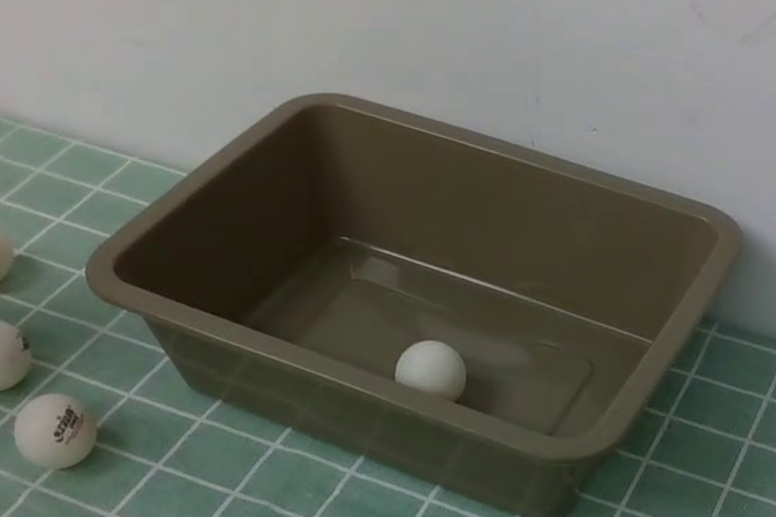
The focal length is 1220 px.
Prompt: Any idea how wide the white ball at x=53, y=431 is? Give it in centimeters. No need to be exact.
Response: Roughly 4 cm.

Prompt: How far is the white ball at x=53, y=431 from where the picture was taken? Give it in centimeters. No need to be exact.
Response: About 64 cm.

